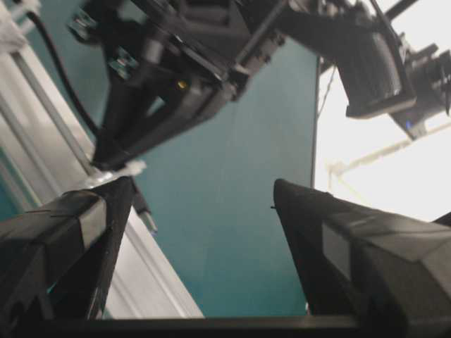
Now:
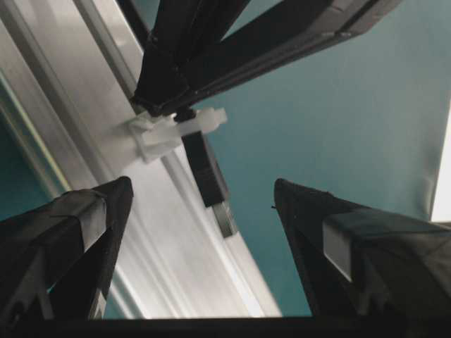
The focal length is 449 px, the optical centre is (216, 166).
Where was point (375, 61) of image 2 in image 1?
[257, 140]
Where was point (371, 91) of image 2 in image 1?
[256, 160]
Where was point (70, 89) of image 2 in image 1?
[58, 156]
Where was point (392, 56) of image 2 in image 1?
[269, 137]
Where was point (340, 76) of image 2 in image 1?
[232, 151]
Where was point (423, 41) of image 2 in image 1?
[291, 126]
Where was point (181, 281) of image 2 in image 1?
[132, 271]
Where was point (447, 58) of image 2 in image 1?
[311, 136]
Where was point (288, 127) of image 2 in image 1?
[198, 185]
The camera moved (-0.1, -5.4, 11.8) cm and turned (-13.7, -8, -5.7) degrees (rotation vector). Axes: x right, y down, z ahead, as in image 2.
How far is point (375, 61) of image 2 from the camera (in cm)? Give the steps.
In image 1: (257, 140)
Lens distortion: small
Without the rotation = (257, 140) rotated by (13.7, 8, 5.7) degrees = (333, 34)
Disparity in x = 333 − 375 = -42 px
Pixels from centre = 333 − 216 = 117 px
Depth = (focal length × move right − pixels from centre × move ahead) / disparity = (449 × (-0.1) − 117 × 11.8) / (-42) = (-44.9 − 1380.6) / (-42) = -1425.5 / (-42) = 33.9 cm
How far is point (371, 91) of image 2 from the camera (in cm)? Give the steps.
In image 1: (256, 160)
Lens distortion: small
Without the rotation = (256, 160) rotated by (13.7, 8, 5.7) degrees = (329, 56)
Disparity in x = 329 − 371 = -42 px
Pixels from centre = 329 − 216 = 113 px
Depth = (focal length × move right − pixels from centre × move ahead) / disparity = (449 × (-0.1) − 113 × 11.8) / (-42) = (-44.9 − 1333.4) / (-42) = -1378.3 / (-42) = 32.8 cm
